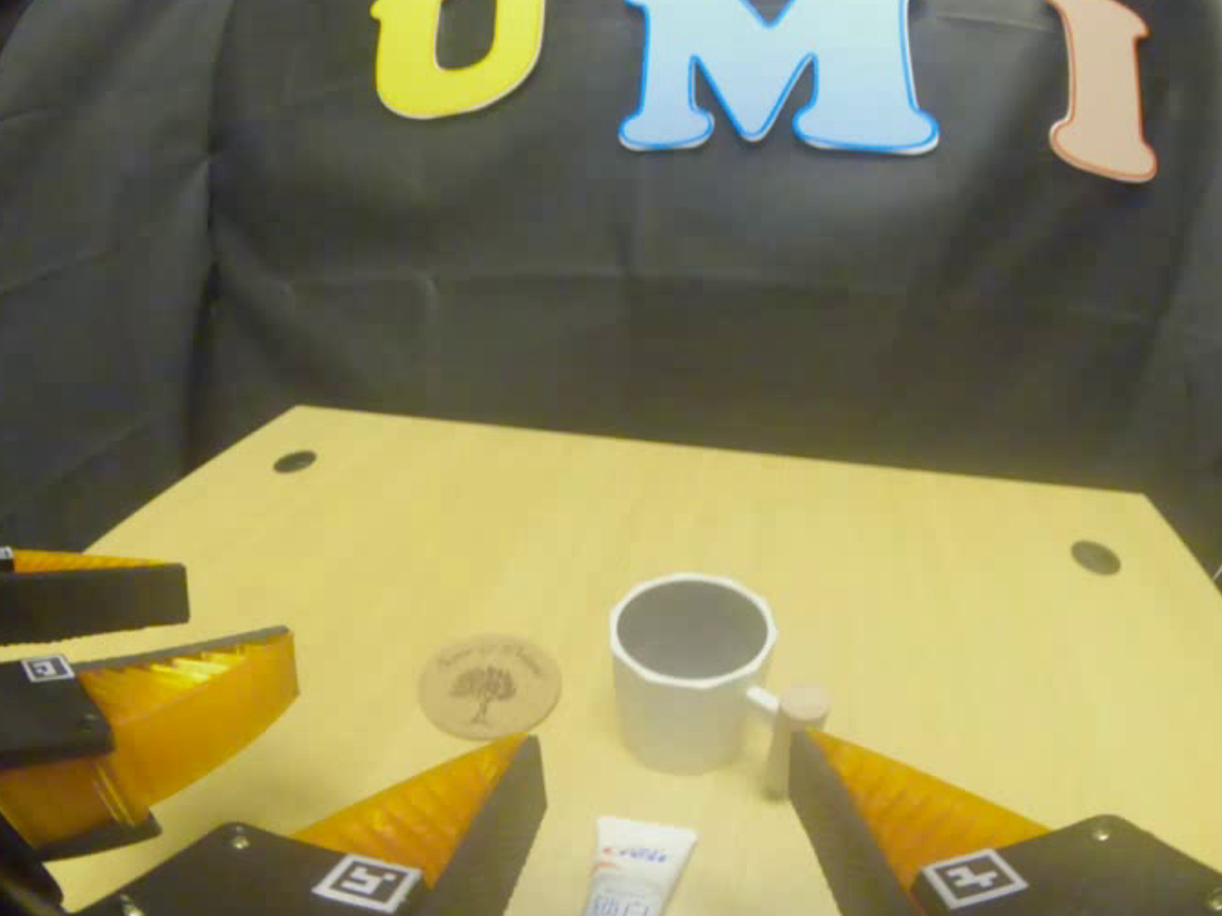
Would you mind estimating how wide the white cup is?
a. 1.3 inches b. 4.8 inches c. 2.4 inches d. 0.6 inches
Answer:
c.
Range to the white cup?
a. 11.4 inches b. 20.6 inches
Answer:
a.
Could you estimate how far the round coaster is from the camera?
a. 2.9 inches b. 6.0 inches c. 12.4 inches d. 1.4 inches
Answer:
c.
